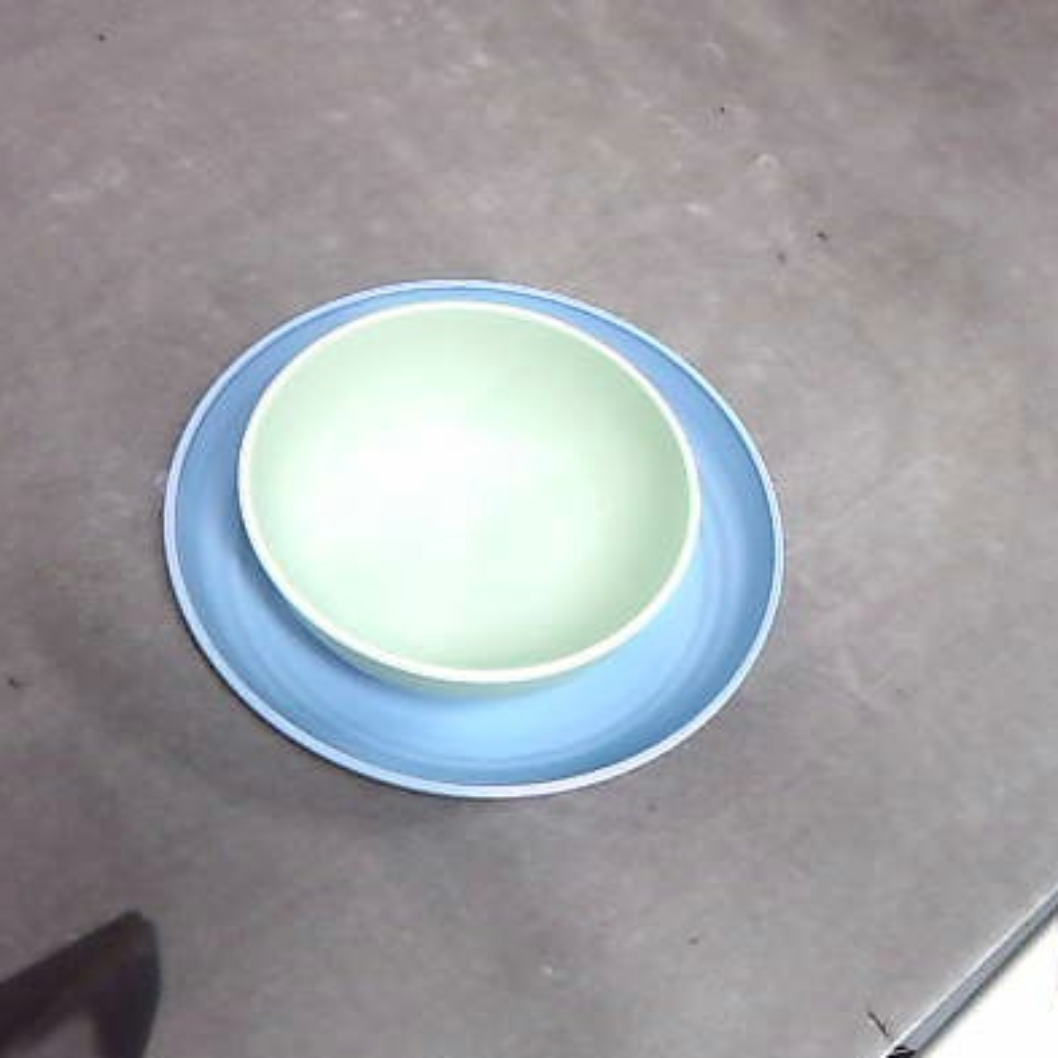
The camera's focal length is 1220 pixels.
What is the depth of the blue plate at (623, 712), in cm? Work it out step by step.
Physical size ≈ 20.3 cm
Edges: (165, 539), (782, 539)
Apparent size = 782 − 165 = 617 px
Depth = focal length × physical size ÷ apparent size = 1220 × 20.3 ÷ 617 = 40.1 cm
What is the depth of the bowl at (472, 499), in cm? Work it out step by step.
Physical size ≈ 14.4 cm
Edges: (240, 495), (698, 495)
Apparent size = 698 − 240 = 458 px
Depth = focal length × physical size ÷ apparent size = 1220 × 14.4 ÷ 458 = 38.4 cm
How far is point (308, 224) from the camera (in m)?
0.478
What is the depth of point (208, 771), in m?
0.370
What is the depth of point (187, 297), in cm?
45.2
